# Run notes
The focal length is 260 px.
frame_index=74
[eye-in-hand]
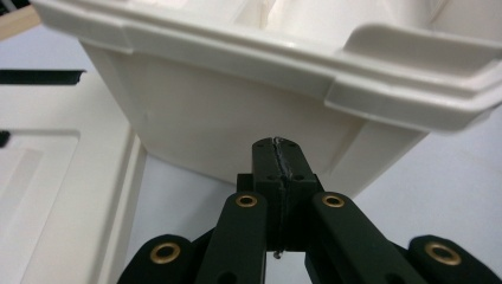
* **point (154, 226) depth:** 18cm
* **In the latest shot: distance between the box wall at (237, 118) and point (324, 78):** 5cm
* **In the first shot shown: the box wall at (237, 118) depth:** 12cm
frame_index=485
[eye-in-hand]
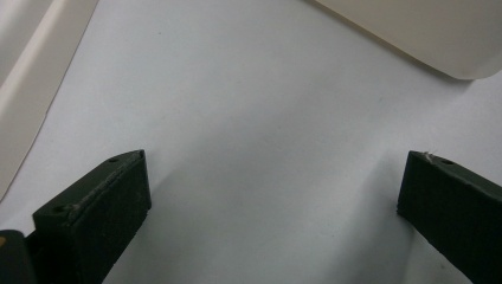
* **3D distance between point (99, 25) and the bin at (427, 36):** 16cm
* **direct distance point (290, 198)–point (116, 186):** 6cm
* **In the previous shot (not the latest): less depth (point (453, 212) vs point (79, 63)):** point (453, 212)
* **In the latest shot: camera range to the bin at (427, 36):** 12cm
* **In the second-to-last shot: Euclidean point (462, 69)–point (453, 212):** 17cm
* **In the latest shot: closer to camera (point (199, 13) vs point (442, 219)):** point (442, 219)
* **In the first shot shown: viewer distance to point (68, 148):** 18cm
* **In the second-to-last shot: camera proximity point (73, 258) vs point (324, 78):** point (324, 78)
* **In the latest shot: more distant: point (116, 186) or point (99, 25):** point (99, 25)
